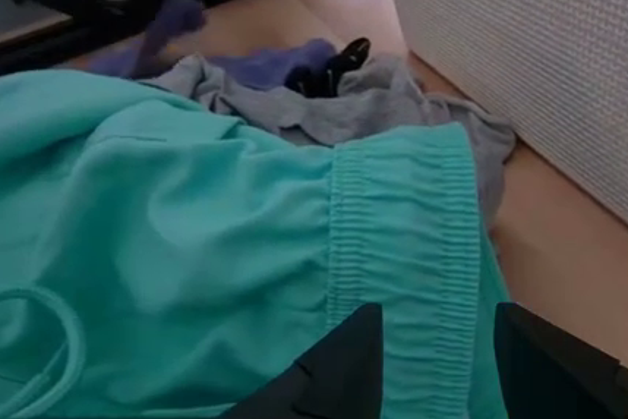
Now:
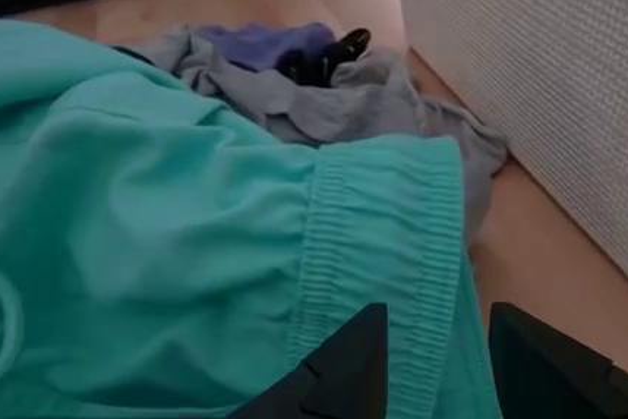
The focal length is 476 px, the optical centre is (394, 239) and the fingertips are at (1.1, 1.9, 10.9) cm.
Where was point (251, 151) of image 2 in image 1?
[271, 155]
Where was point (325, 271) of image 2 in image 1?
[353, 258]
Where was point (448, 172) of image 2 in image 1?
[459, 154]
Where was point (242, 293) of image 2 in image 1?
[278, 288]
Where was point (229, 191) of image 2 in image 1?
[255, 194]
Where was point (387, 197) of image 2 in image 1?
[403, 182]
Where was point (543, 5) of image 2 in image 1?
out of view
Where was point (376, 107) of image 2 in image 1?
[384, 109]
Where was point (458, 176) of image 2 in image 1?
[469, 158]
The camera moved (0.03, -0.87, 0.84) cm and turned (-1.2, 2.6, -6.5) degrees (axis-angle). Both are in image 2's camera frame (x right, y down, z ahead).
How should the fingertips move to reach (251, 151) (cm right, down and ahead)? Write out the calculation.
Match in image 1: (271, 155)
Lens distortion: small
With the camera's turn undone = (271, 155) rotated by (1.2, -2.6, 6.5) degrees = (258, 129)
Shift in y = 129 − 151 = -22 px
Pixels from centre = 129 − 239 = -110 px
Depth = (focal length × move down − pixels from centre × move ahead) ÷ shift = (476 × (-0.87) − (-110) × 0.84) ÷ (-22) = (-414.12 − (-92.4)) ÷ (-22) = -321.72 ÷ (-22) = 14.6 cm
Right of the camera = (x − centre x) × depth ÷ focal length = (251 − 394) × 14.6 ÷ 476 = -4.4 cm
Down from the camera = (y − centre y) × depth ÷ focal length = (151 − 239) × 14.6 ÷ 476 = -2.7 cm
From the fingertips = (right, down, depth) − fingertips = (-4.4, -2.7, 14.6) − (1.1, 1.9, 10.9) = (-5.5, -4.6, 3.7) cm
Is that point where the fingertips would close? no
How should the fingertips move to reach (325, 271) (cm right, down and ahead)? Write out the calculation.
Match in image 1: (353, 258)
Lens distortion: small
With the camera's turn undone = (353, 258) rotated by (1.2, -2.6, 6.5) degrees = (330, 242)
Shift in y = 242 − 271 = -29 px
Pixels from centre = 242 − 239 = 3 px
Depth = (focal length × move down − pixels from centre × move ahead) ÷ shift = (476 × (-0.87) − 3 × 0.84) ÷ (-29) = (-414.12 − 2.52) ÷ (-29) = -416.64 ÷ (-29) = 14.4 cm
Right of the camera = (x − centre x) × depth ÷ focal length = (325 − 394) × 14.4 ÷ 476 = -2.1 cm
Down from the camera = (y − centre y) × depth ÷ focal length = (271 − 239) × 14.4 ÷ 476 = 1.0 cm
From the fingertips = (right, down, depth) − fingertips = (-2.1, 1.0, 14.4) − (1.1, 1.9, 10.9) = (-3.2, -0.9, 3.5) cm
Is that point where the fingertips would close? no
